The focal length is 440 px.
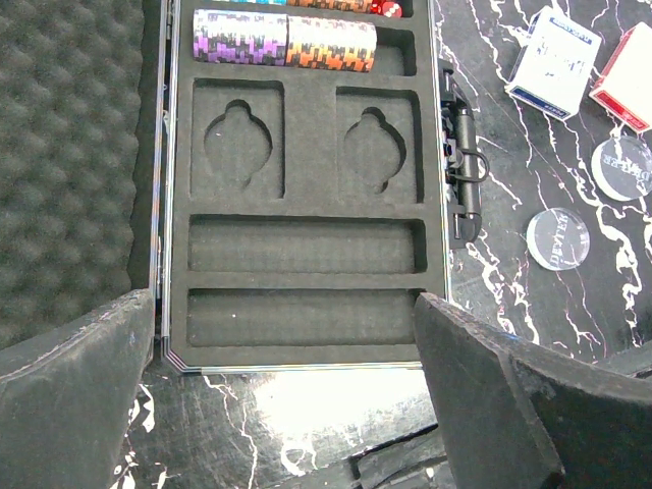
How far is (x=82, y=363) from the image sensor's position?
9.5 centimetres

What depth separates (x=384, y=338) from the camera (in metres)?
0.341

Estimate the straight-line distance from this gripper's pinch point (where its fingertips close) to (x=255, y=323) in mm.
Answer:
180

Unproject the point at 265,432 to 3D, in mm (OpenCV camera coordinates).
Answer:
(-48, 148, 340)

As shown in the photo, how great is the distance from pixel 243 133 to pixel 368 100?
0.337 feet

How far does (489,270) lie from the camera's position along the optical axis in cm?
40.6

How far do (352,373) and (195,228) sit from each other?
6.80 inches

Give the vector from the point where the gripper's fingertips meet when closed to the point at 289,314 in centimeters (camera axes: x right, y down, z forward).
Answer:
(-1.2, 3.3, 17.8)

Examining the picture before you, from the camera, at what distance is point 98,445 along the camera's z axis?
0.338 feet

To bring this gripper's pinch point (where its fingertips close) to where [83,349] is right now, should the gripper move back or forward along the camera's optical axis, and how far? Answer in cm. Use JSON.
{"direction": "back", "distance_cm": 5.3}

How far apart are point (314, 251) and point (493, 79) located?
0.256 metres

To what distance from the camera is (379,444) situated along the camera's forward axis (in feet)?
1.182

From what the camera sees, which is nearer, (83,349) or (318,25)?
(83,349)

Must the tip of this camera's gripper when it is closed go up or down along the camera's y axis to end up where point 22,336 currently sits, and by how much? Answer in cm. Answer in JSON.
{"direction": "down", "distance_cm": 3.2}

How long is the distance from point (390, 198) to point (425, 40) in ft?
0.441

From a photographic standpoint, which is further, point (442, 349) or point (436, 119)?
point (436, 119)

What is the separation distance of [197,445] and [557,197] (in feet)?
1.276

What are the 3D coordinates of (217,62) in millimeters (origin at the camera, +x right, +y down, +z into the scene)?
(-81, -135, 321)

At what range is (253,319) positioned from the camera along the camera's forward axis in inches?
12.59

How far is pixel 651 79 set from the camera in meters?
0.457

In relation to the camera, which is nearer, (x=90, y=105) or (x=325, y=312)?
(x=90, y=105)

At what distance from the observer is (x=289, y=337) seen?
324mm

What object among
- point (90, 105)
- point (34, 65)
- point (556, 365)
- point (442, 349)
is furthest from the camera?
point (90, 105)

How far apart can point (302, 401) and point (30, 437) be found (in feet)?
0.956

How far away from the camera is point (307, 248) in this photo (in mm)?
336

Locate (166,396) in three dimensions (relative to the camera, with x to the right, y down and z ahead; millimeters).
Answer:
(-122, 117, 327)

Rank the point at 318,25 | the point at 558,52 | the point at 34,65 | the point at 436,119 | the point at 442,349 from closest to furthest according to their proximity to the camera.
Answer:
the point at 442,349 → the point at 34,65 → the point at 318,25 → the point at 436,119 → the point at 558,52
